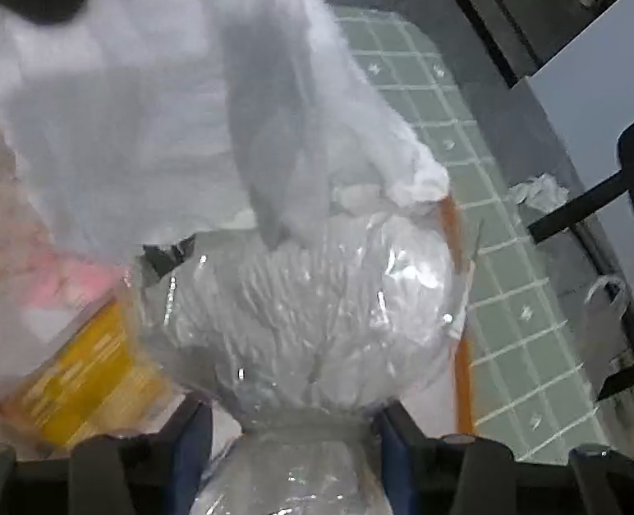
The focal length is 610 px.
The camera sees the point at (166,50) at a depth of 111mm.
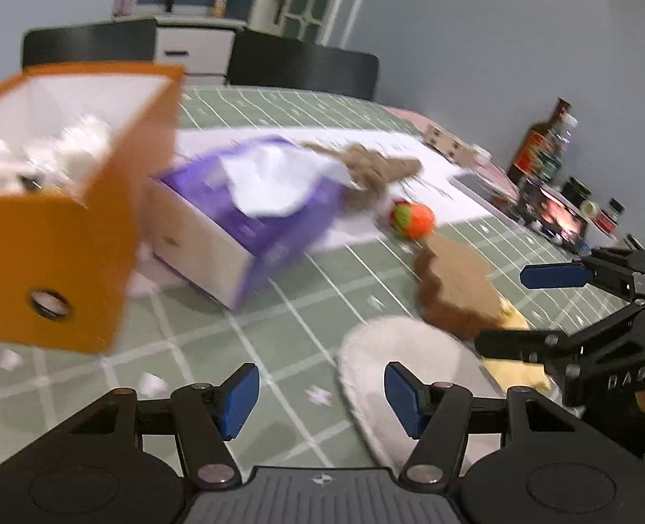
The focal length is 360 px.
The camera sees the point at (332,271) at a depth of 312mm.
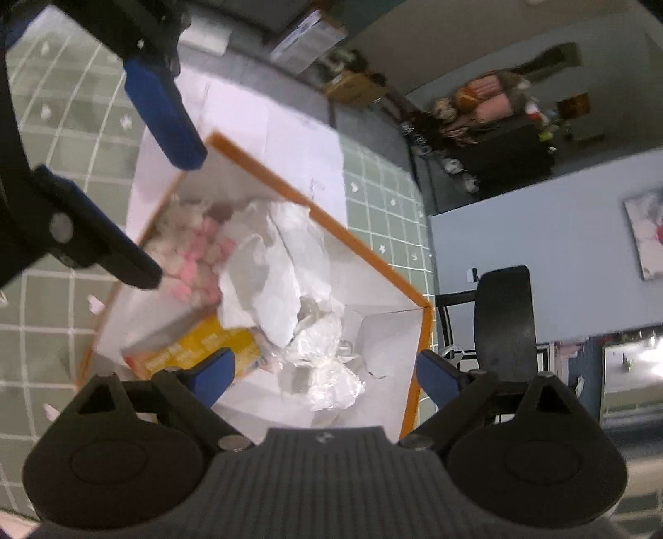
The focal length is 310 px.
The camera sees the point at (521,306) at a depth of 733mm.
